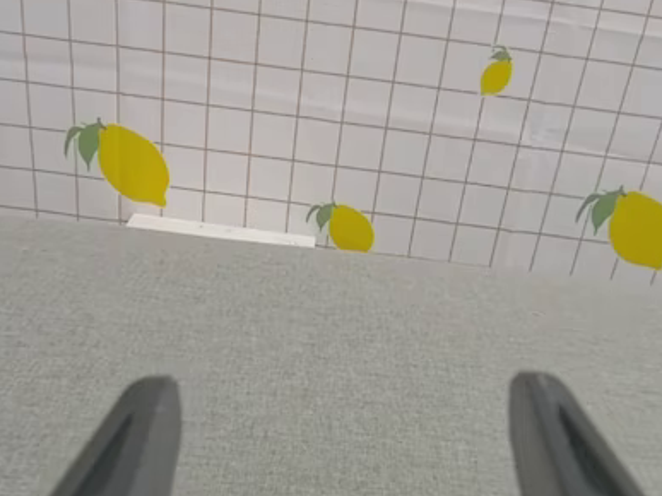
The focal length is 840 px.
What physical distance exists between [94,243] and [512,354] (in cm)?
22.1

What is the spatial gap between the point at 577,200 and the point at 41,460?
0.79 m

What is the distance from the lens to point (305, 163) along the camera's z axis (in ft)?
3.08

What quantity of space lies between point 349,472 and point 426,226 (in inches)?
27.68

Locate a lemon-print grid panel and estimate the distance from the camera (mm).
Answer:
(247, 12), 871 mm

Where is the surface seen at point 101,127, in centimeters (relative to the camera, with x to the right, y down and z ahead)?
(-25.0, -13.2, 92.6)

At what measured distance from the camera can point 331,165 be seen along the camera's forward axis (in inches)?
36.86

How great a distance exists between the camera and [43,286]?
378 mm

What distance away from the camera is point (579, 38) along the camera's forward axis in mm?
875

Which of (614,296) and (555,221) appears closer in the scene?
(614,296)

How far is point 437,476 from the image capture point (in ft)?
0.92

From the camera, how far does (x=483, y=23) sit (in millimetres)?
871

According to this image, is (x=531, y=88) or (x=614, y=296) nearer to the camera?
(x=614, y=296)

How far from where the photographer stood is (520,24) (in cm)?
87.2

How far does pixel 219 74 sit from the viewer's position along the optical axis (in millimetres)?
899

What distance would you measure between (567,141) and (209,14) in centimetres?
40.1

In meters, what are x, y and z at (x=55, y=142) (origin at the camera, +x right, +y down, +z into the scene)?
(-0.304, -0.117, 0.934)

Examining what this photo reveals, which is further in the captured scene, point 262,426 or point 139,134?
point 139,134
